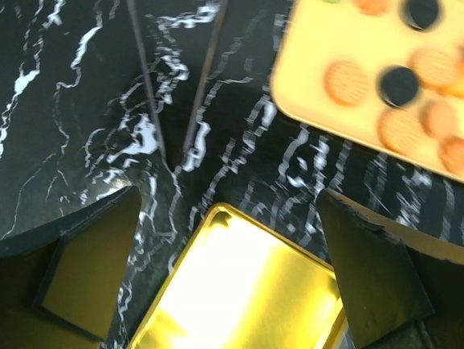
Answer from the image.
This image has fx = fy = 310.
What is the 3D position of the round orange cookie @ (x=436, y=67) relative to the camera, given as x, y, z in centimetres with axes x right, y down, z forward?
(22.9, -10.2, 34.9)
